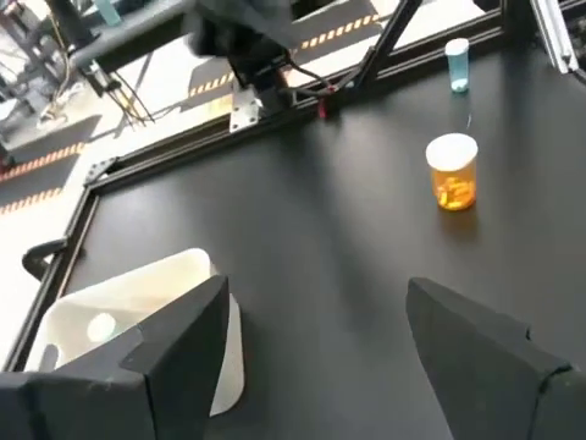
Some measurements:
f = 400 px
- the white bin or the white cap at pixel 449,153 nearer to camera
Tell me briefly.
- Going with the white cap.
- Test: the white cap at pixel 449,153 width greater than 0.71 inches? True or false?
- true
